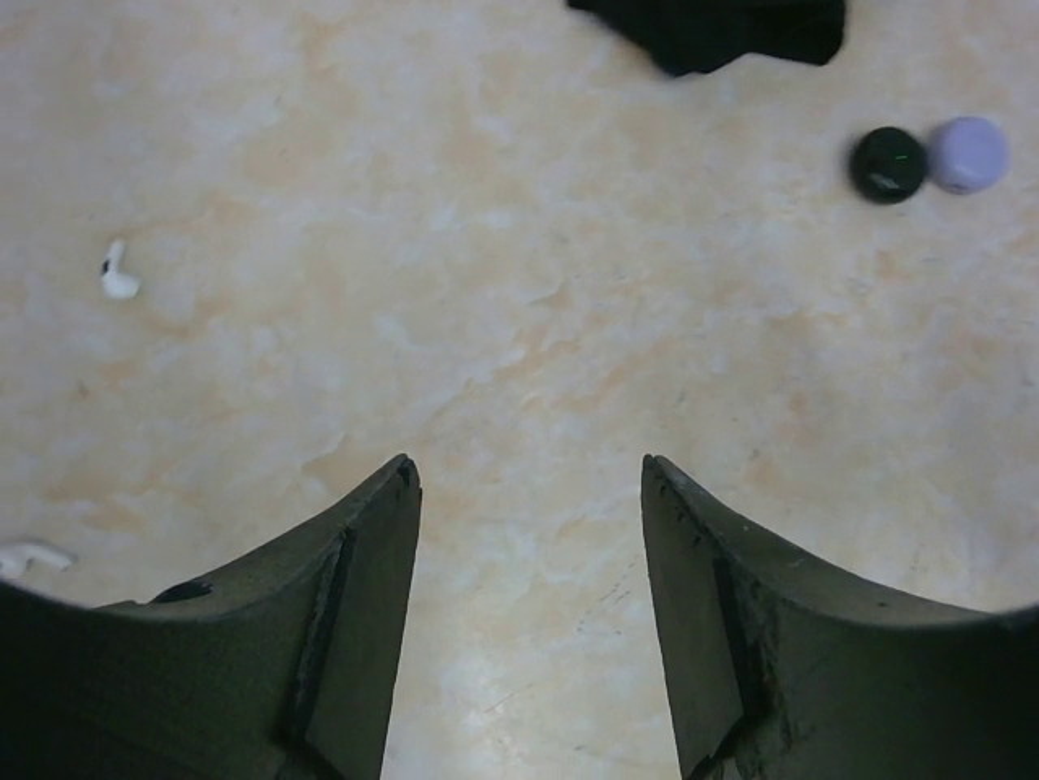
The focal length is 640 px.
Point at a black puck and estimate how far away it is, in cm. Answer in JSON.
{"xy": [888, 163], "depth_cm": 38.7}
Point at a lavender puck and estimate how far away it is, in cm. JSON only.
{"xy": [970, 155], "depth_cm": 39.8}
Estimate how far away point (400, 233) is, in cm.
35.3
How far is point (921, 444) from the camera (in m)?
0.38
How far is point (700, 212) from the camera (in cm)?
38.3
